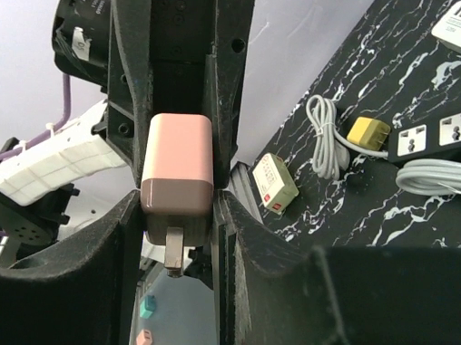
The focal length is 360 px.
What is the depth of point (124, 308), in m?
0.108
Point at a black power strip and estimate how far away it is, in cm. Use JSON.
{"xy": [455, 135], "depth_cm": 36.9}
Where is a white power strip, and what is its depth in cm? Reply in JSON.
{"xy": [453, 29], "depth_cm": 42.6}
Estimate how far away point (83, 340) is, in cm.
6.8
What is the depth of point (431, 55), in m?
0.478
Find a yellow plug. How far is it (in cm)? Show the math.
Location: (370, 132)
Edges: (362, 146), (375, 120)
Apparent size = √((375 - 362)² + (146 - 120)²) = 29 px
True size ≈ 4.0 cm
Depth = focal length · true size / apparent size = 360 · 4.0 / 29 = 49.7 cm
